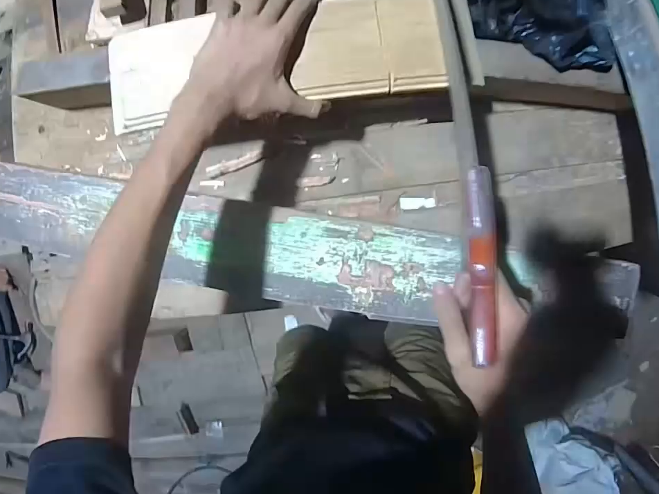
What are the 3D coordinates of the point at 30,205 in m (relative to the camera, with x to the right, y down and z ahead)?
(-0.389, -0.046, 0.455)

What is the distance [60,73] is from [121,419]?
0.380m

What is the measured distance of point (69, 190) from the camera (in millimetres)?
456

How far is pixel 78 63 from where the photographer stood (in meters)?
0.386

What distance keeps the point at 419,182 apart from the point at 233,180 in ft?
0.782

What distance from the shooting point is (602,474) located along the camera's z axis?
1.071 m

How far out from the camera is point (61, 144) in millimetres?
502

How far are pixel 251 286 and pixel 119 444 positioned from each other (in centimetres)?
31.2

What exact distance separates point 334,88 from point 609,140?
1.510 feet

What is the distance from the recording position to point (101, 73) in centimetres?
38.2

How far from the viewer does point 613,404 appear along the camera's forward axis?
4.775 ft

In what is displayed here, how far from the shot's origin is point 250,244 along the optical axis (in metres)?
0.530

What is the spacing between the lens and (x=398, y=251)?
0.489 m

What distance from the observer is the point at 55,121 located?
494mm

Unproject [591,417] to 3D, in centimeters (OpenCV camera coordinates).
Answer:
(111.3, 75.1, 145.8)

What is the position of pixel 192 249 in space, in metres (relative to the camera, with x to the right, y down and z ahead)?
(-0.158, 0.004, 0.474)

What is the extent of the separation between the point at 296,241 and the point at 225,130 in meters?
0.169
